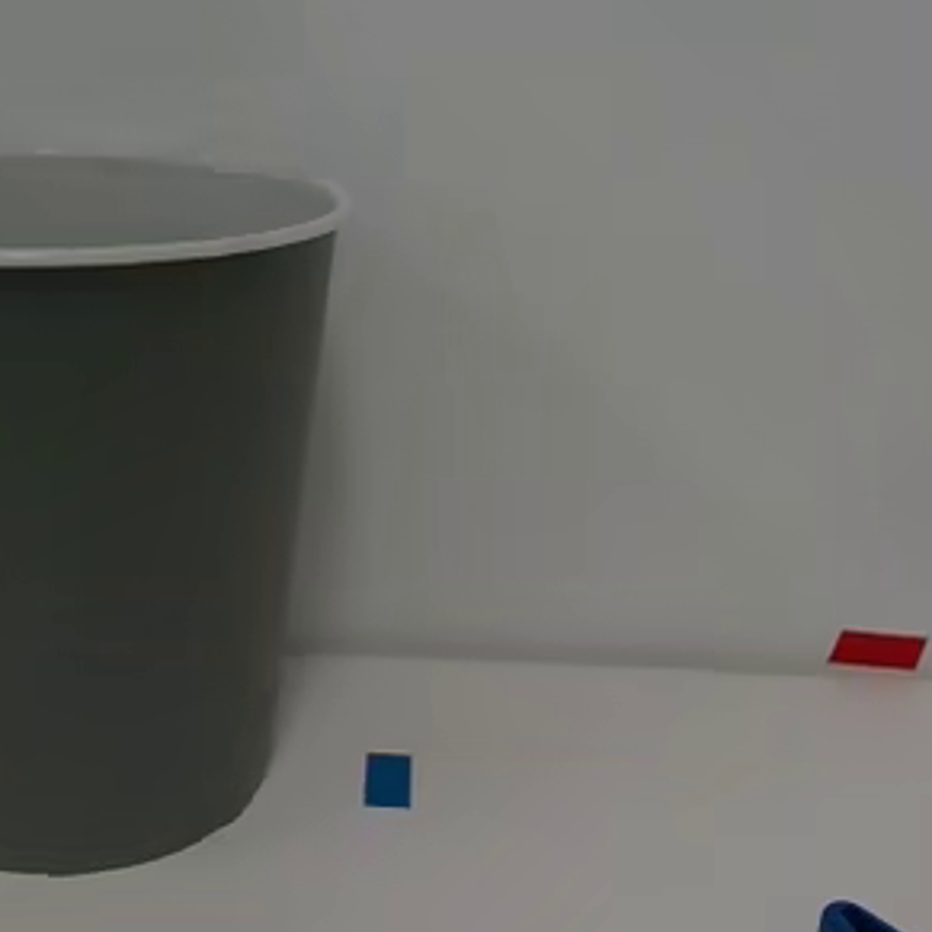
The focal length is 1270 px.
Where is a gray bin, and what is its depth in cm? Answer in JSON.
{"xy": [65, 523], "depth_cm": 38.1}
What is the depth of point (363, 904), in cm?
45.0
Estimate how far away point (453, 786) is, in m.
0.517
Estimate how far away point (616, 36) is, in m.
0.487
